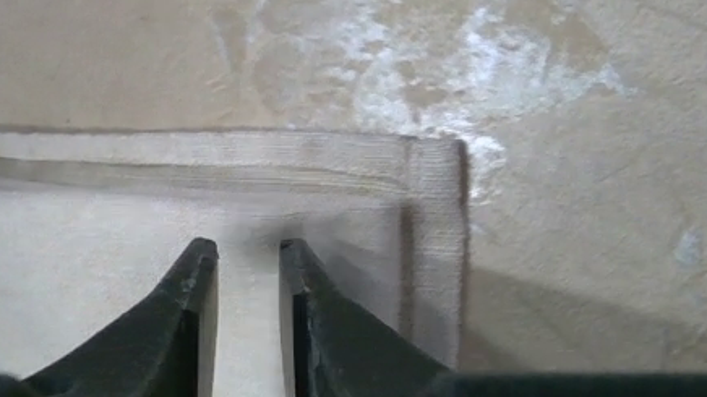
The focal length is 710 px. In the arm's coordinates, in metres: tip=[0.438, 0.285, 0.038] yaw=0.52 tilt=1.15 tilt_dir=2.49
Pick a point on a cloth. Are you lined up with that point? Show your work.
Cloth: pixel (28, 226)
Spot straight below the gripper: (305, 251)
Gap right in the image ≈ -0.102 m
Gap up in the image ≈ 0.008 m
Image right, in the arm's axes = (cos(yaw), sin(yaw)) = (cos(0.52), sin(0.52)) = (0.868, 0.497)
Image up, in the arm's axes = (-sin(yaw), cos(yaw)) = (-0.497, 0.868)
Move = gap right * image right + gap up * image up = -0.102 * (0.868, 0.497) + 0.008 * (-0.497, 0.868) = (-0.093, -0.044) m
Target = tip + move = (0.438, 0.285) + (-0.093, -0.044) = (0.345, 0.241) m
Distance to move = sqrt((-0.093)^2 + (-0.044)^2) = 0.103 m
Lined up (within 0.02 m)? 0.103 >= 0.02, so no
